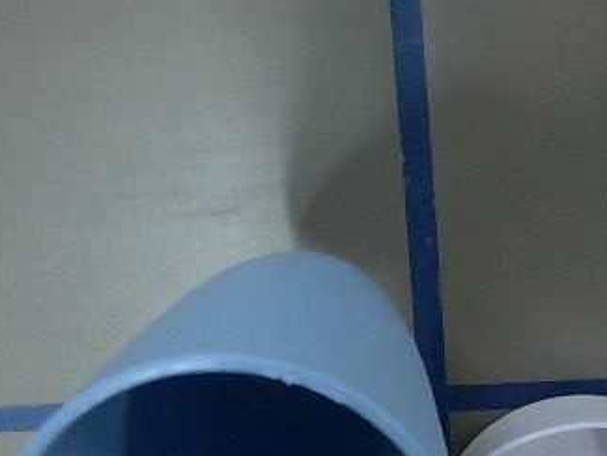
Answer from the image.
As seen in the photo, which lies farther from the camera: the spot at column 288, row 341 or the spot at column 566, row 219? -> The spot at column 566, row 219 is further away.
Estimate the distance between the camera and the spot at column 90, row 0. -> The depth is 30.9 cm.
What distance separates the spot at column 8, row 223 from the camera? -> Close to 33.3 cm.
